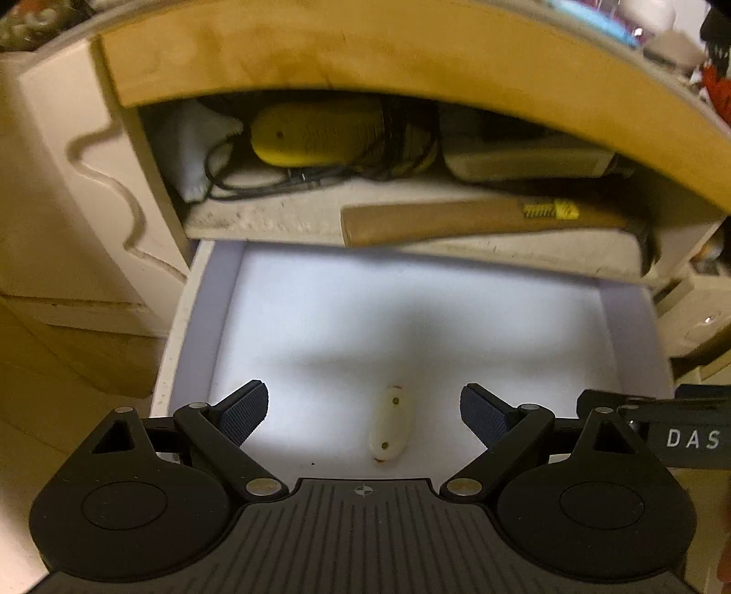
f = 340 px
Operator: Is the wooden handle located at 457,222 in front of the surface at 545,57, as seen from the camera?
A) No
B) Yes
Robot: A
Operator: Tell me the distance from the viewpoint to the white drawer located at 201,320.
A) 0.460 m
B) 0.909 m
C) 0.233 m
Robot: C
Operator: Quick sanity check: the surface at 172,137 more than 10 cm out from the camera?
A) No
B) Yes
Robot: B
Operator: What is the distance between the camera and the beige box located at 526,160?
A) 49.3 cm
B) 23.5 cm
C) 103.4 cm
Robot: B
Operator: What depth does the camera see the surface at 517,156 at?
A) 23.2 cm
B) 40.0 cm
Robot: A
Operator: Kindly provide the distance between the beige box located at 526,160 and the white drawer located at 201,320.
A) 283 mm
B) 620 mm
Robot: A
